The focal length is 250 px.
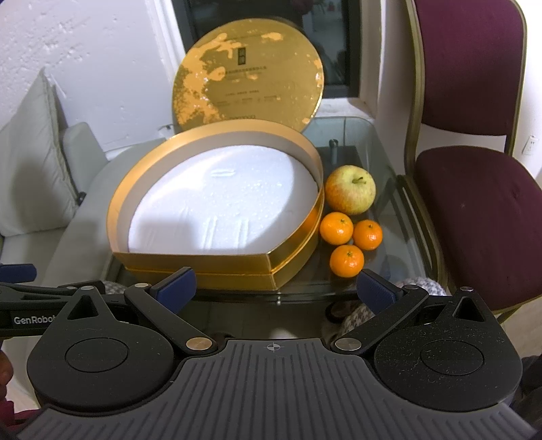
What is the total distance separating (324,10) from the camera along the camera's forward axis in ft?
1.591

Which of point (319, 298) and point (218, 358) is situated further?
point (319, 298)

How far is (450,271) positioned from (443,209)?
0.114m

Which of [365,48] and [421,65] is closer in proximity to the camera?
[421,65]

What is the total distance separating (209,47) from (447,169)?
605 millimetres

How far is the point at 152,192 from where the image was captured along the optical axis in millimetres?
471

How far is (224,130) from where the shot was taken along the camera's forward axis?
1.602 feet

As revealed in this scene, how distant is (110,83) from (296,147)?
21.04 inches

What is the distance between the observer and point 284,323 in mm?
739

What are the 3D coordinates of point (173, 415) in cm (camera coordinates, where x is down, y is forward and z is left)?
(3.8, 3.4, 2.0)

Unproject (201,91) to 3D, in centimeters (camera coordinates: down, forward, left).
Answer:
(-28.6, 51.3, 17.5)

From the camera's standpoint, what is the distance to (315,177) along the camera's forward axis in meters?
0.422

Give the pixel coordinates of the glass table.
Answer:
(366, 135)

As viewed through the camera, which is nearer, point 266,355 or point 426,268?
point 266,355

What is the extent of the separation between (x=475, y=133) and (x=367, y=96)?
1.038 ft

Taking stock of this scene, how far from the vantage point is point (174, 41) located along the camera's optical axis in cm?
51.3

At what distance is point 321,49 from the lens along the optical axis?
57.5 cm

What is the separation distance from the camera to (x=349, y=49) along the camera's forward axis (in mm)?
557
